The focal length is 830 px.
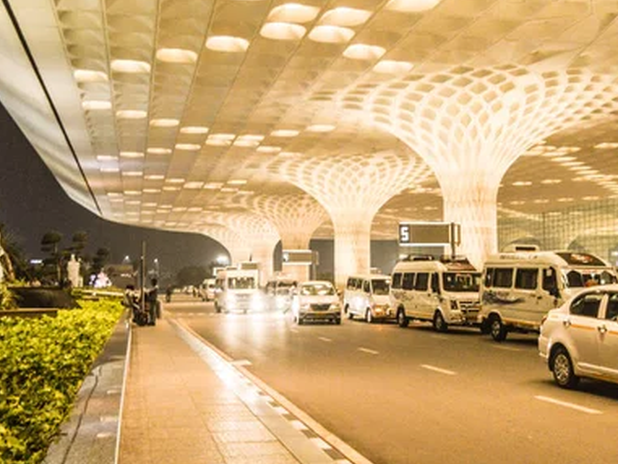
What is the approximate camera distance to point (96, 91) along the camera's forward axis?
26625 mm

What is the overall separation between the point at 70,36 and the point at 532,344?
48.0 ft

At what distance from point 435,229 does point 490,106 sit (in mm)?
6169

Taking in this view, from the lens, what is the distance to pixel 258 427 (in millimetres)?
9354

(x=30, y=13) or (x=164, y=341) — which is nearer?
(x=30, y=13)

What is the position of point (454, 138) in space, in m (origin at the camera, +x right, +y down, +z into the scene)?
(5.35, -3.43, 30.51)

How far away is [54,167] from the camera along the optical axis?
56.9 m

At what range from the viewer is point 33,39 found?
2038cm

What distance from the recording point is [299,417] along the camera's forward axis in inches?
404

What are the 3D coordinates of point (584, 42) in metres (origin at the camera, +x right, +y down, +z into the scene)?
(7.21, -4.95, 21.85)

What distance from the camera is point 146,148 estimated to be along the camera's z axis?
129 feet

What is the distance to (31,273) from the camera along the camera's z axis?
54.9 meters

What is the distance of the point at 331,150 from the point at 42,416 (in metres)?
35.8

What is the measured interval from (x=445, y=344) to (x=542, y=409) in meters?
11.5

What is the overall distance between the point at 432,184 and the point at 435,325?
30653 millimetres

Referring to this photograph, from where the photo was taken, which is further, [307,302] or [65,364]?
[307,302]

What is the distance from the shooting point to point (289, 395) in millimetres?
12783

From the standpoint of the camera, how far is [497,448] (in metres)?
8.71

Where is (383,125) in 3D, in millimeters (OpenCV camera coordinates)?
(2934, -4193, 32642)

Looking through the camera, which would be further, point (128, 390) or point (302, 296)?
point (302, 296)

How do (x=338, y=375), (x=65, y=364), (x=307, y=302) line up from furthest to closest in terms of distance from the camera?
(x=307, y=302) > (x=338, y=375) > (x=65, y=364)

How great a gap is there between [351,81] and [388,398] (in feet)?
50.6

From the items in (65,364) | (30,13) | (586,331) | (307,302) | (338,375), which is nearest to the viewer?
(65,364)
